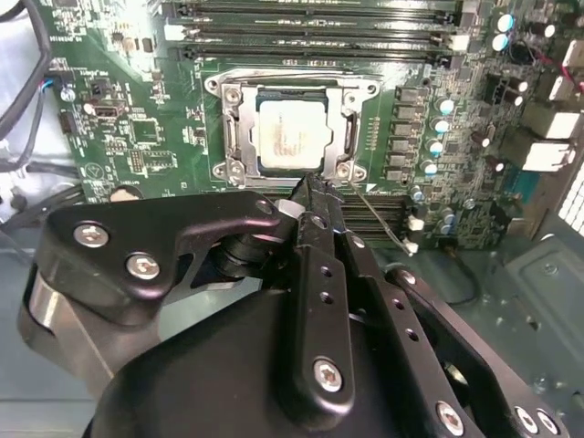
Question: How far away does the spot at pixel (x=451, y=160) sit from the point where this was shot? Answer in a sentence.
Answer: The spot at pixel (x=451, y=160) appears at a camera distance of 23.9 cm.

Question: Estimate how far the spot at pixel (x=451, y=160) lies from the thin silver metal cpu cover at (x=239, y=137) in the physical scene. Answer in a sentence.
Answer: In the real scene, the thin silver metal cpu cover at (x=239, y=137) and the spot at pixel (x=451, y=160) are separated by 13.9 cm, point to point.

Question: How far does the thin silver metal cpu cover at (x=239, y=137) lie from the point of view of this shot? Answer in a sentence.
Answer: The camera is separated from the thin silver metal cpu cover at (x=239, y=137) by 22.3 cm.

